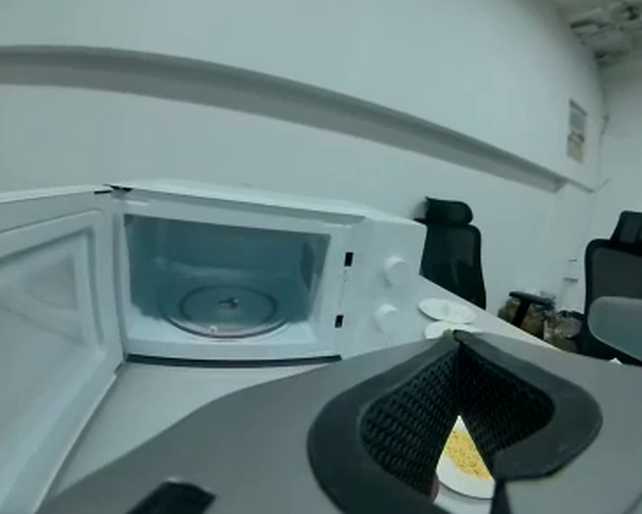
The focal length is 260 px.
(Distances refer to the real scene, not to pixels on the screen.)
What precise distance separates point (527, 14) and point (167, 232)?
2821mm

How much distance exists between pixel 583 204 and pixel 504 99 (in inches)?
75.67

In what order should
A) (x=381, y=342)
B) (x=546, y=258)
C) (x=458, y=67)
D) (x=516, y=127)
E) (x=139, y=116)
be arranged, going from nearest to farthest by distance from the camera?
(x=381, y=342) < (x=139, y=116) < (x=458, y=67) < (x=516, y=127) < (x=546, y=258)

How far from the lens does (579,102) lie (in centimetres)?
162.7

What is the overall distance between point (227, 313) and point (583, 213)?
3.572 metres

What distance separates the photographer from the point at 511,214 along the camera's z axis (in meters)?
1.856

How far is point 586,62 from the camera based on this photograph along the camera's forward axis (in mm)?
1517

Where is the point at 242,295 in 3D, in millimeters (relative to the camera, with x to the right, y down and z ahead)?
(-166, 85, 574)

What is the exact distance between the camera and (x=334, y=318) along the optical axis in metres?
0.445

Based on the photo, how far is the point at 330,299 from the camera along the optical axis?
0.434 m

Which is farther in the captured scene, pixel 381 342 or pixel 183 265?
pixel 183 265

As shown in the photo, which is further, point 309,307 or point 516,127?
point 516,127

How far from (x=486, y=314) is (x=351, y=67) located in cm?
122.0

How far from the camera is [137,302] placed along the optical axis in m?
0.443

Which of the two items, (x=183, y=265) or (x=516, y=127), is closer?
(x=183, y=265)

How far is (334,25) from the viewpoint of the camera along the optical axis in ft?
3.223

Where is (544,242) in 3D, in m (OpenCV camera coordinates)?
(2.202, -0.045, 2.109)

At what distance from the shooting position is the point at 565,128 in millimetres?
1644

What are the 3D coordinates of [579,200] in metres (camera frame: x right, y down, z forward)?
(2.834, -0.486, 2.077)

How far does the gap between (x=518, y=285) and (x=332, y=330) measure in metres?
2.496

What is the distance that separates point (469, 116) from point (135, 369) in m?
1.850

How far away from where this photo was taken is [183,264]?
62.3 centimetres

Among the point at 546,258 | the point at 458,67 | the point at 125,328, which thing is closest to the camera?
the point at 125,328
